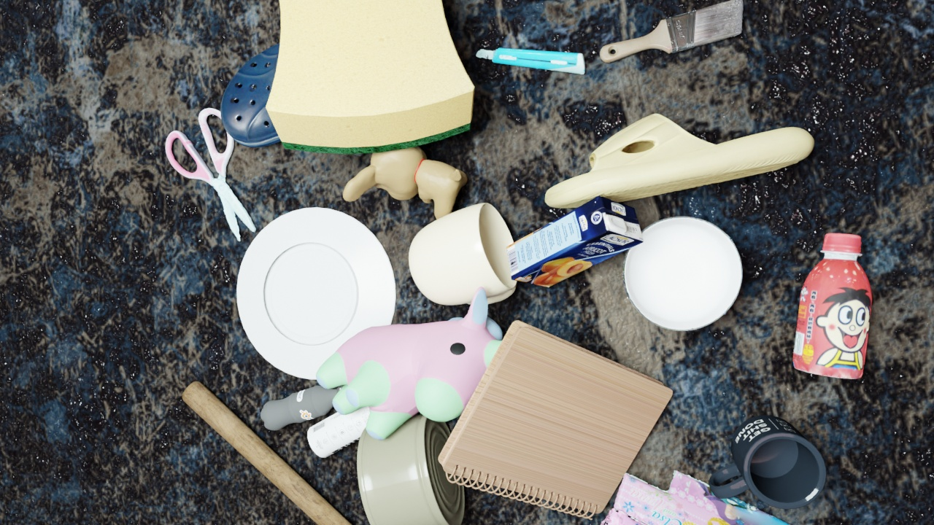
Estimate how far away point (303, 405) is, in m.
0.778
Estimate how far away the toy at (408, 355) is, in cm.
71.3
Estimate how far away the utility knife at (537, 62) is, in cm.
74.6
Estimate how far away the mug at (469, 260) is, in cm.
72.8
